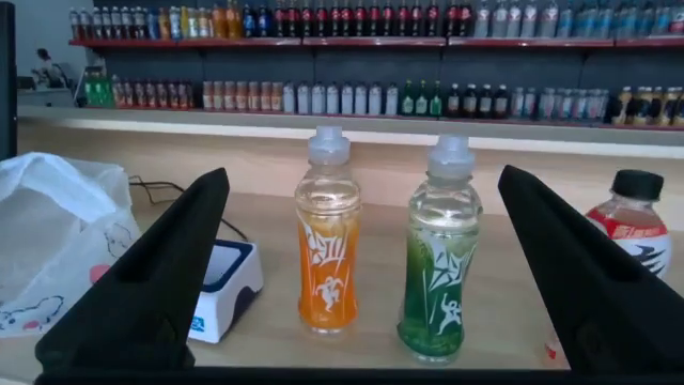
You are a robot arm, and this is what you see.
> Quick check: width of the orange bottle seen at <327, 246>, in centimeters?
Around 5.8 centimeters across.
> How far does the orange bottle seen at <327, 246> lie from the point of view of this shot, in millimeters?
Close to 337 millimeters.
